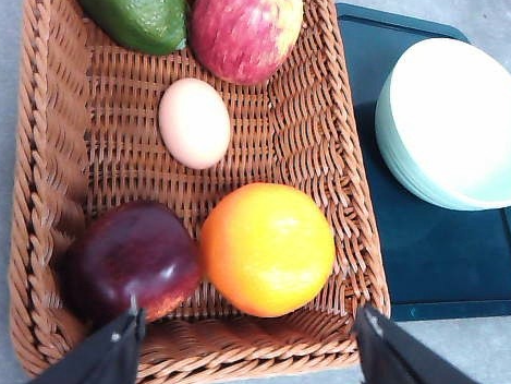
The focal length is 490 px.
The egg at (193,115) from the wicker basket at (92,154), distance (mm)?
~68 mm

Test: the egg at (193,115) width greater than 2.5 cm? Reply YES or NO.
YES

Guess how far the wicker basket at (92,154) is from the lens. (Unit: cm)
That's 30.5 cm.

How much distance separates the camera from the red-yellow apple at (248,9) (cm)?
Its depth is about 29.8 cm.

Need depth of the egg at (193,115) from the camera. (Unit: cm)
The egg at (193,115) sits about 29.7 cm away.

